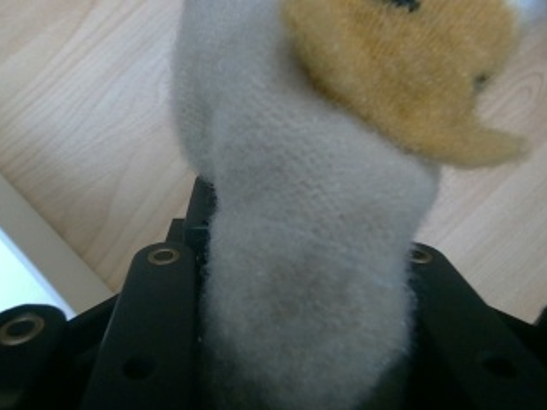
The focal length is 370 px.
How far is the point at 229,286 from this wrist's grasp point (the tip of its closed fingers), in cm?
4.5

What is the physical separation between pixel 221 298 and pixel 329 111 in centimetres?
3.8

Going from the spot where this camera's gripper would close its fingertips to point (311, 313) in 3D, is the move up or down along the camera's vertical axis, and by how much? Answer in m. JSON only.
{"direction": "down", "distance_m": 0.023}

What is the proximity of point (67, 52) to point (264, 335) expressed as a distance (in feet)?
0.793

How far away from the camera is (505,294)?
0.263m

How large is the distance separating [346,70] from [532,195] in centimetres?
26.7

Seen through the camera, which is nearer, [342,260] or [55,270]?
[342,260]

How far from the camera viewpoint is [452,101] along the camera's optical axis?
6.5 cm

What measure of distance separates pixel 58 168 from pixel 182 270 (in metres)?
0.189

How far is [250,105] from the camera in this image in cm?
6.4

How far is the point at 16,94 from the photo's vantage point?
0.723 ft

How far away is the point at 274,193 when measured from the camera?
64mm

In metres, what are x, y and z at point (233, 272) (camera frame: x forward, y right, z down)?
(0.067, -0.007, 0.012)

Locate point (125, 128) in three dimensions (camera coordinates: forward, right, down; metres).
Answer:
(0.230, -0.095, -0.049)

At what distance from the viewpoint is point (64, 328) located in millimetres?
62

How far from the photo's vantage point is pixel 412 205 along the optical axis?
0.066 meters

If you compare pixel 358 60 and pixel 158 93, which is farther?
pixel 158 93

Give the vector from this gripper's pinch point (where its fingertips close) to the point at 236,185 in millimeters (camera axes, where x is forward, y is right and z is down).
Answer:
(-41, -2, 1)

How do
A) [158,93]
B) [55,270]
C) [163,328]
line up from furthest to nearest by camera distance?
[158,93] > [55,270] > [163,328]

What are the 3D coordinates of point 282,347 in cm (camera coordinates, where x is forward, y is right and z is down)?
(6.4, 0.1, 2.4)

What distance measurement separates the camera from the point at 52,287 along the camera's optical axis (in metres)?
0.132

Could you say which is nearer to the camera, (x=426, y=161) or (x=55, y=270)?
(x=426, y=161)

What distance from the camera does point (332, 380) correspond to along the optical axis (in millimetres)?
63

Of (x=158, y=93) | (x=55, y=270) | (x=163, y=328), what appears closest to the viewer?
(x=163, y=328)

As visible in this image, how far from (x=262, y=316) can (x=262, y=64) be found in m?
0.044

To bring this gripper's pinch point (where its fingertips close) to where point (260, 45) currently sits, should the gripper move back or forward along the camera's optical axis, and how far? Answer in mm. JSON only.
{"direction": "back", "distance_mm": 43}

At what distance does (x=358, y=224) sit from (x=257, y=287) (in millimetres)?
20
